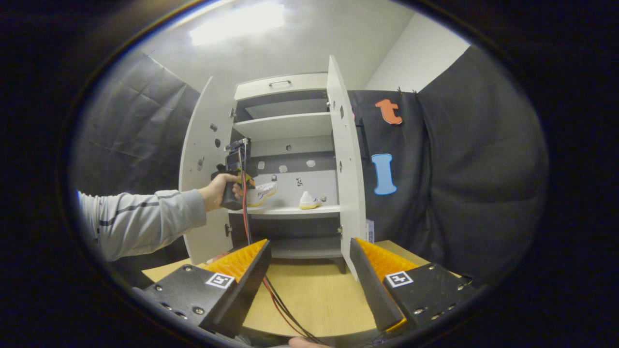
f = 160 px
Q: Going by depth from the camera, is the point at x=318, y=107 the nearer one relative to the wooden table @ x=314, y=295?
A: no
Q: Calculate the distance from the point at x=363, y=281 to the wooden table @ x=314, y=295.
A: 47.2 cm
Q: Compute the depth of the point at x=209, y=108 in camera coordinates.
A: 42.9 cm
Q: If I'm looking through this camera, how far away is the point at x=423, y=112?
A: 94.3 cm
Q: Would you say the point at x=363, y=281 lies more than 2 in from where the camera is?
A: yes
